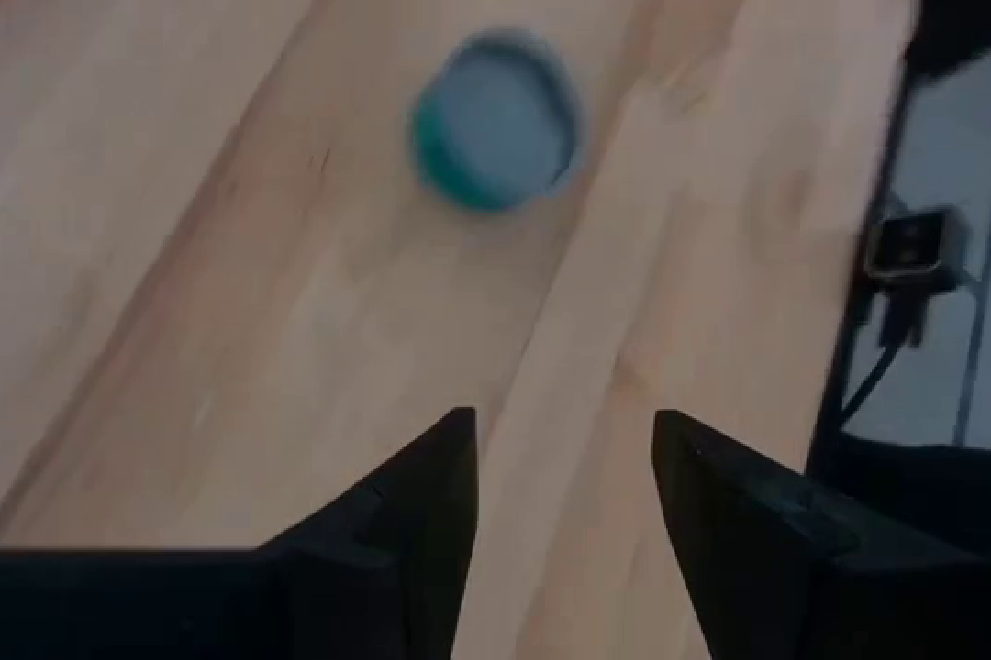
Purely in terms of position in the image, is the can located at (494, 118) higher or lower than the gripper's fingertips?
higher
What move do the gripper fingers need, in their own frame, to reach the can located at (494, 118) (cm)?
2.1cm left / 5.6cm up / 15.2cm forward
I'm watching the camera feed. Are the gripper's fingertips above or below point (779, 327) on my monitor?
below
